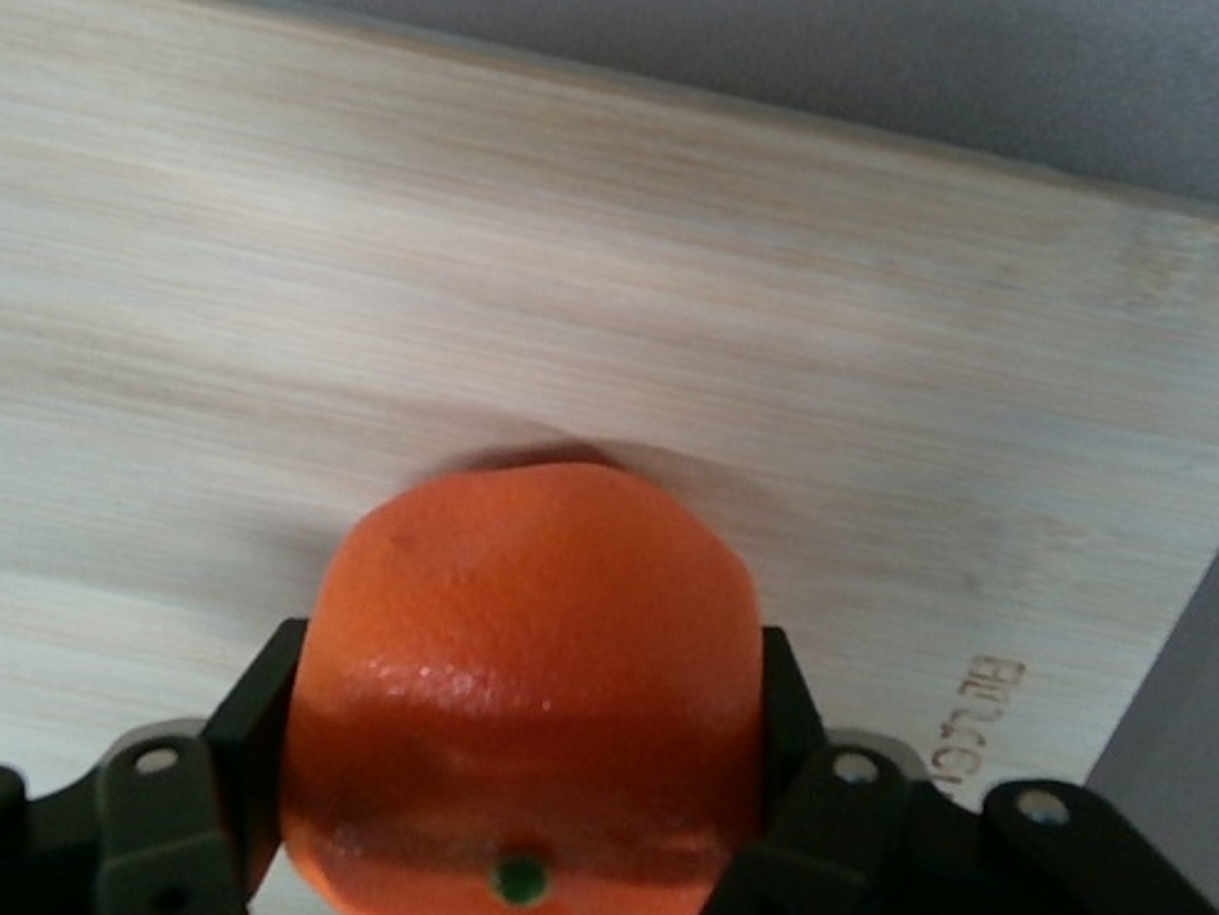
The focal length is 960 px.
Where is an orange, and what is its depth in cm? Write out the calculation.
Position in the image: (526, 715)
Endpoints: (296, 691), (759, 691)
Span in the image = 759 - 296 = 463 px
True span: about 6.1 cm
Depth = focal length * true span / span in the image = 960 * 6.1 / 463 = 12.6 cm
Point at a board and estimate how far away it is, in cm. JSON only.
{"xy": [169, 274], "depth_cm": 15.1}
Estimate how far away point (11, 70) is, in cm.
14.0
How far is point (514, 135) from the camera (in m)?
0.14
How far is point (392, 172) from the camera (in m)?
0.14
